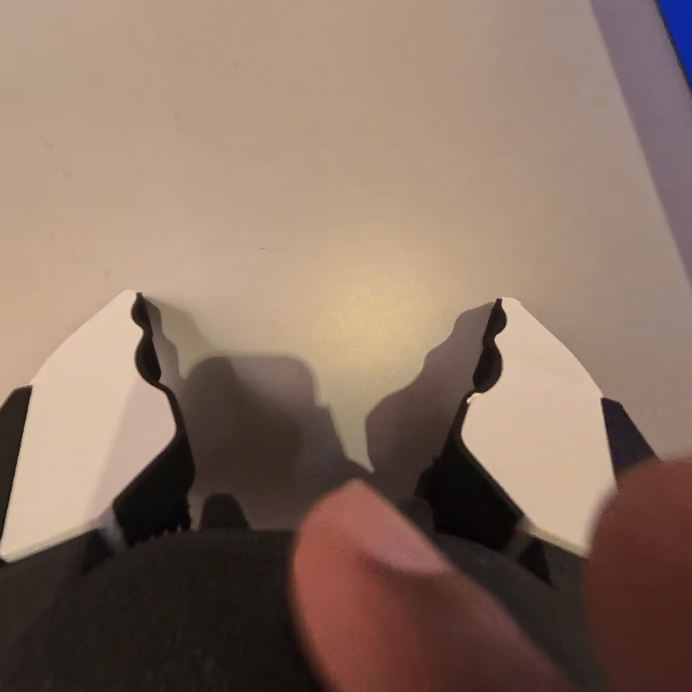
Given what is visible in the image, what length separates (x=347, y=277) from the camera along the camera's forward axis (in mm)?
137

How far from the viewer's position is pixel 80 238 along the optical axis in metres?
0.128

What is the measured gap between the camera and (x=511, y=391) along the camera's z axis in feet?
0.284

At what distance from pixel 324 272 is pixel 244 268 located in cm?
3.0

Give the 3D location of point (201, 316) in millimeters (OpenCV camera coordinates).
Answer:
(-54, -12, 132)

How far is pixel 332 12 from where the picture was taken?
138mm

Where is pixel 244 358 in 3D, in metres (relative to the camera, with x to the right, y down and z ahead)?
(-0.038, 0.004, 0.133)

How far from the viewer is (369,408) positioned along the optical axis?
13.6cm

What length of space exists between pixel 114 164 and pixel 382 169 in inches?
4.15

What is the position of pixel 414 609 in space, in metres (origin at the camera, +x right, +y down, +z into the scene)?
(0.008, 0.032, 0.049)

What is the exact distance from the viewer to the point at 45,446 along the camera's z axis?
0.066 metres

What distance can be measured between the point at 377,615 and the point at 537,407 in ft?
0.179

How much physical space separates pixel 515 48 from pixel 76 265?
0.195m

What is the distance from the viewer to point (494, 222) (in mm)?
142

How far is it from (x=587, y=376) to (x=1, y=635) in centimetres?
11.3

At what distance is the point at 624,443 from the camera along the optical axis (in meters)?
0.078

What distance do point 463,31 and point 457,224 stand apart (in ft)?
0.273

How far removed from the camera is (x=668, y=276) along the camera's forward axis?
0.481 feet
